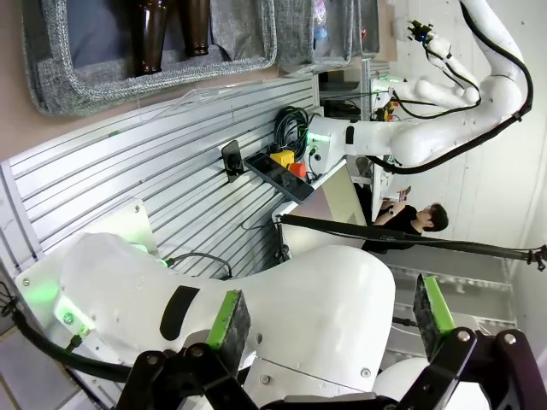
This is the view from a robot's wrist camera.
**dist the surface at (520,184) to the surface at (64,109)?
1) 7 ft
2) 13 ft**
2) 13 ft

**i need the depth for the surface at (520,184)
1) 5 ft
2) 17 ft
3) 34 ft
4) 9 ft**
4) 9 ft

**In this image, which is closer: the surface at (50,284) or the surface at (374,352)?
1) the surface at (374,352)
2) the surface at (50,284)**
1) the surface at (374,352)

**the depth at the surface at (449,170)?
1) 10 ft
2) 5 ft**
1) 10 ft

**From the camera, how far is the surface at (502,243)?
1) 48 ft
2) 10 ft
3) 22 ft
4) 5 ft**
2) 10 ft

